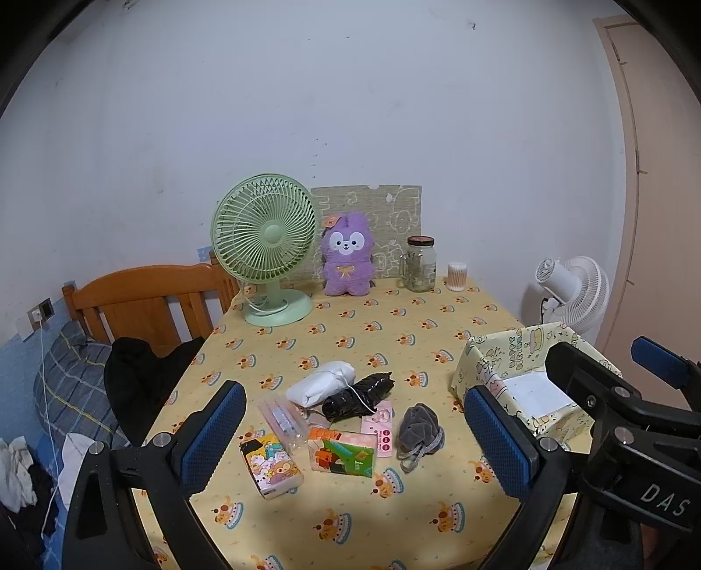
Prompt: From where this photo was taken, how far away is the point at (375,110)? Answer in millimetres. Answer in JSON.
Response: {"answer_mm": 596}

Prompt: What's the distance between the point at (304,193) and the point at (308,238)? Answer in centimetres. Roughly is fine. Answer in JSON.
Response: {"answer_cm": 9}

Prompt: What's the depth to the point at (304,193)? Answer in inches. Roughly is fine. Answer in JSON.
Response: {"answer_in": 19}

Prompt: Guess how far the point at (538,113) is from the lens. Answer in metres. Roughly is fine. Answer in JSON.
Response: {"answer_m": 0.58}

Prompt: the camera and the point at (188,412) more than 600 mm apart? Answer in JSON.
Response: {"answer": false}

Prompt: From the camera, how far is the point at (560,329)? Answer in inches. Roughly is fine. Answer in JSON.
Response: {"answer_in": 13}

